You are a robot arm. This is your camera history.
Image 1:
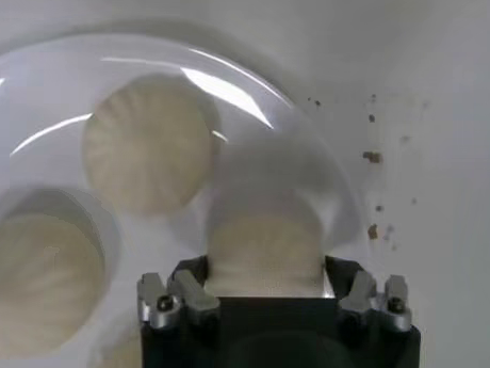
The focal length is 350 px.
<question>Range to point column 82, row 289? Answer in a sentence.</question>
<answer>Point column 82, row 289 appears at a camera distance of 24.0 centimetres.</answer>
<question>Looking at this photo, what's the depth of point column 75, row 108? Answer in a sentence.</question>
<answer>Point column 75, row 108 lies at roughly 22.5 centimetres from the camera.</answer>
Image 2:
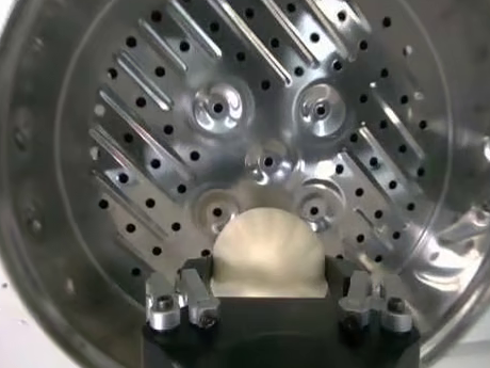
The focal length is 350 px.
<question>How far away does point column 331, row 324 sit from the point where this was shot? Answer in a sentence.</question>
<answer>Point column 331, row 324 lies at roughly 14.9 centimetres from the camera.</answer>
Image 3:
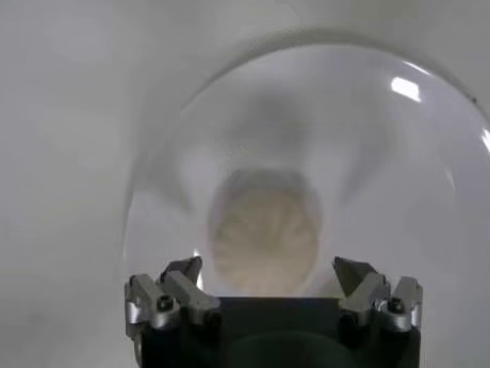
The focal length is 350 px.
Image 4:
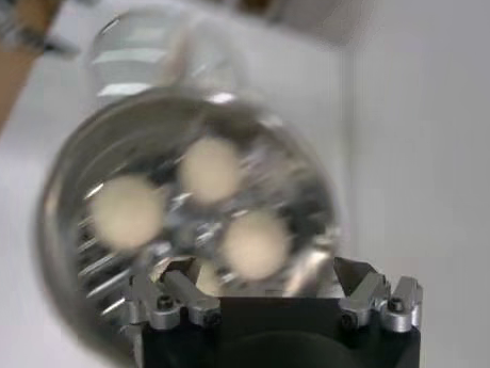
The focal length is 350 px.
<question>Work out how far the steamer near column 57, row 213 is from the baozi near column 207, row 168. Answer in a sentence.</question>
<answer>Between the steamer near column 57, row 213 and the baozi near column 207, row 168, the distance is 15.9 centimetres.</answer>
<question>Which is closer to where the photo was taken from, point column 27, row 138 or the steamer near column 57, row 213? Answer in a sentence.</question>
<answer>Comparing point column 27, row 138 and the steamer near column 57, row 213, the smaller distance from the camera belongs to the steamer near column 57, row 213.</answer>
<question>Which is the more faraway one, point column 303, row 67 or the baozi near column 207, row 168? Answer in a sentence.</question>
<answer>Comparing point column 303, row 67 with the baozi near column 207, row 168, the object at greater depth is point column 303, row 67.</answer>
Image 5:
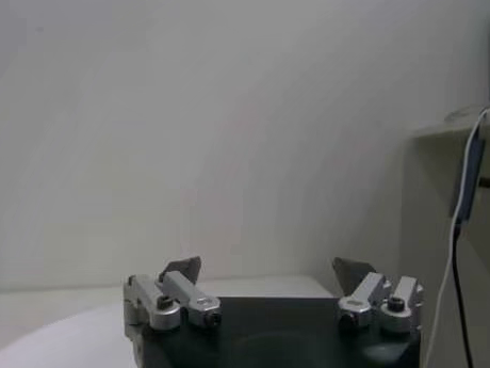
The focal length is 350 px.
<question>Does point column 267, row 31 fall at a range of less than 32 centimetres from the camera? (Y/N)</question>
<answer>N.</answer>
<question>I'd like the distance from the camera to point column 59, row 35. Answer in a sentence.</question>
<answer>By my estimate, point column 59, row 35 is 61.7 centimetres from the camera.</answer>
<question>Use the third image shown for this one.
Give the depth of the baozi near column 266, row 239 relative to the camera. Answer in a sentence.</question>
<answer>The estimated depth of the baozi near column 266, row 239 from the camera is 26.9 centimetres.</answer>
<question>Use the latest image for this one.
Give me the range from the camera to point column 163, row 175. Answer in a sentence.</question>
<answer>By my estimate, point column 163, row 175 is 65.2 centimetres from the camera.</answer>
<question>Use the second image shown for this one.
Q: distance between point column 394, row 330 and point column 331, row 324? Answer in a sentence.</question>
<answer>The vector from point column 394, row 330 to point column 331, row 324 has a length of 2.6 centimetres.</answer>
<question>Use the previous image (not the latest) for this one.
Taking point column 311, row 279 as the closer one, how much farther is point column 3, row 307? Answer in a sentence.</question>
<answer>The range offset of point column 3, row 307 beyond point column 311, row 279 is 7.3 centimetres.</answer>
